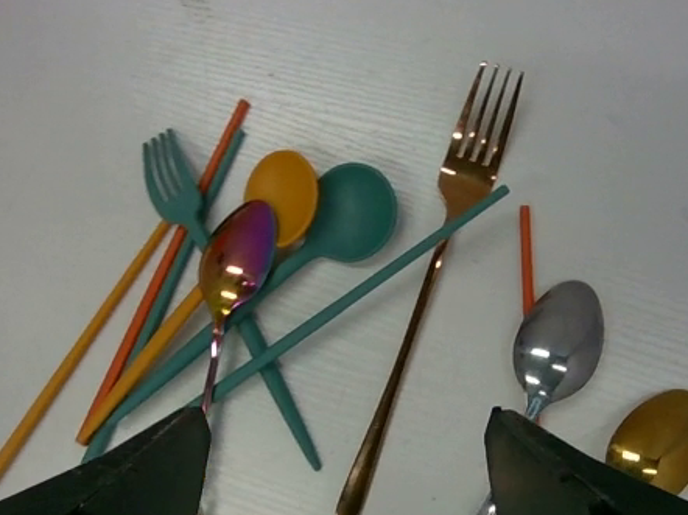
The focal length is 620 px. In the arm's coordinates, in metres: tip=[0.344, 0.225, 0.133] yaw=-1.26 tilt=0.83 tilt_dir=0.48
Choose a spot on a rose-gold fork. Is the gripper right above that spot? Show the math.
Rose-gold fork: at (413, 333)
Spot straight below the gripper: (400, 371)
Gap right in the image: about 0.006 m
Gap up in the image: about 0.017 m
Image right, in the arm's axes = (cos(yaw), sin(yaw)) = (cos(-1.26), sin(-1.26)) = (0.306, -0.952)
Image up, in the arm's axes = (-sin(yaw), cos(yaw)) = (0.952, 0.306)
Move = gap right * image right + gap up * image up = 0.006 * (0.306, -0.952) + 0.017 * (0.952, 0.306) = (0.018, -0.001) m
New position = tip + move = (0.344, 0.225) + (0.018, -0.001) = (0.362, 0.224) m
Distance to move = sqrt(0.018^2 + (-0.001)^2) = 0.018 m
Lined up (within 0.02 m)? 0.018 < 0.02, so yes
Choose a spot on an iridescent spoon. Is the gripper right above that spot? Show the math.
Iridescent spoon: at (238, 255)
Spot straight below the gripper: (400, 371)
Gap right in the image: about -0.069 m
Gap up in the image: about 0.053 m
Image right, in the arm's axes = (cos(yaw), sin(yaw)) = (cos(-1.26), sin(-1.26)) = (0.306, -0.952)
Image up, in the arm's axes = (-sin(yaw), cos(yaw)) = (0.952, 0.306)
Move = gap right * image right + gap up * image up = -0.069 * (0.306, -0.952) + 0.053 * (0.952, 0.306) = (0.029, 0.082) m
New position = tip + move = (0.344, 0.225) + (0.029, 0.082) = (0.373, 0.307) m
Distance to move = sqrt(0.029^2 + 0.082^2) = 0.087 m
Lined up (within 0.02 m)? 0.087 >= 0.02, so no
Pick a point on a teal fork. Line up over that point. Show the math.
Teal fork: at (172, 178)
Spot straight below the gripper: (400, 371)
Gap right in the image: about -0.104 m
Gap up in the image: about 0.090 m
Image right, in the arm's axes = (cos(yaw), sin(yaw)) = (cos(-1.26), sin(-1.26)) = (0.306, -0.952)
Image up, in the arm's axes = (-sin(yaw), cos(yaw)) = (0.952, 0.306)
Move = gap right * image right + gap up * image up = -0.104 * (0.306, -0.952) + 0.090 * (0.952, 0.306) = (0.054, 0.127) m
New position = tip + move = (0.344, 0.225) + (0.054, 0.127) = (0.398, 0.352) m
Distance to move = sqrt(0.054^2 + 0.127^2) = 0.138 m
Lined up to begin with (within 0.02 m)? 0.138 >= 0.02, so no
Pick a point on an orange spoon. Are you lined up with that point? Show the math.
Orange spoon: at (282, 192)
Spot straight below the gripper: (400, 371)
Gap right in the image: about -0.051 m
Gap up in the image: about 0.080 m
Image right, in the arm's axes = (cos(yaw), sin(yaw)) = (cos(-1.26), sin(-1.26)) = (0.306, -0.952)
Image up, in the arm's axes = (-sin(yaw), cos(yaw)) = (0.952, 0.306)
Move = gap right * image right + gap up * image up = -0.051 * (0.306, -0.952) + 0.080 * (0.952, 0.306) = (0.061, 0.073) m
New position = tip + move = (0.344, 0.225) + (0.061, 0.073) = (0.405, 0.298) m
Distance to move = sqrt(0.061^2 + 0.073^2) = 0.095 m
Lined up (within 0.02 m)? 0.095 >= 0.02, so no
